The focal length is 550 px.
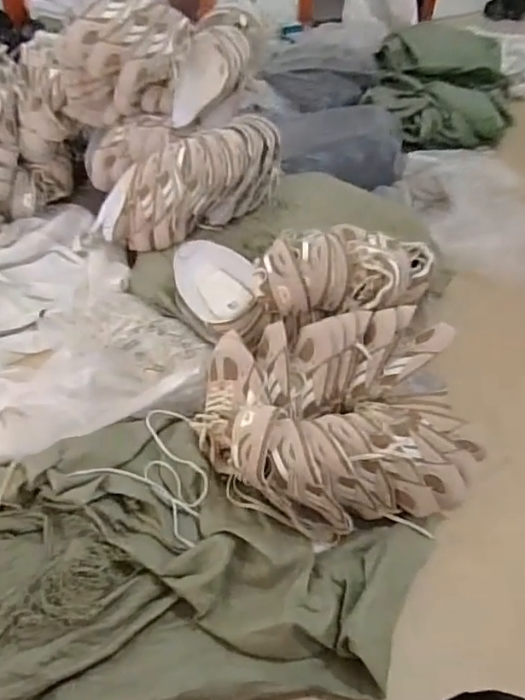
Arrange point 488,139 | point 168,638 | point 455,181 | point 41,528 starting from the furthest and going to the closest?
1. point 488,139
2. point 455,181
3. point 41,528
4. point 168,638

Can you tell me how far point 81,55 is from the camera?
4.359 feet

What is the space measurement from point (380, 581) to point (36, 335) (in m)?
0.922

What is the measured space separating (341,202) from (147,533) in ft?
2.963

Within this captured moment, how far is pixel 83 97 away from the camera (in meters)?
1.498

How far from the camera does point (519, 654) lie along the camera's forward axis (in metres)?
0.932

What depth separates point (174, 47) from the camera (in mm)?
1350

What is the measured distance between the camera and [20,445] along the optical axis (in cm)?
98.4

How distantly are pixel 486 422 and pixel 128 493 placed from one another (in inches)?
45.60

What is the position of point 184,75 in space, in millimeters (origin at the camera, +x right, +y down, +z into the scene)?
(-191, -660, 1406)

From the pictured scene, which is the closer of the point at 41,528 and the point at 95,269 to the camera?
the point at 41,528

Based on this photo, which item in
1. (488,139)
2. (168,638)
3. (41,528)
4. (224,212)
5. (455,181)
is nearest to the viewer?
(168,638)

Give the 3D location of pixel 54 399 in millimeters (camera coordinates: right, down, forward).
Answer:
(-416, 102, 1081)

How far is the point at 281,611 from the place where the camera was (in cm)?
80.8

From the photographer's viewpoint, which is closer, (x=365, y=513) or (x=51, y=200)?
(x=365, y=513)

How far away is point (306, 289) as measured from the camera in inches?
42.34

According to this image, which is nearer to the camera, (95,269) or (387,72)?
(95,269)

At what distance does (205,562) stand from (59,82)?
1.319 m

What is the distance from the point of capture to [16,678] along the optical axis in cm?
68.9

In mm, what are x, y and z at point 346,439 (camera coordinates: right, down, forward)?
(135, 147, 890)

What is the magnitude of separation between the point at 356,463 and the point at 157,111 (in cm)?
108.0

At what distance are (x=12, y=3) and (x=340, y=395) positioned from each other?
6.321 ft

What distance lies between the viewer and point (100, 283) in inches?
52.46
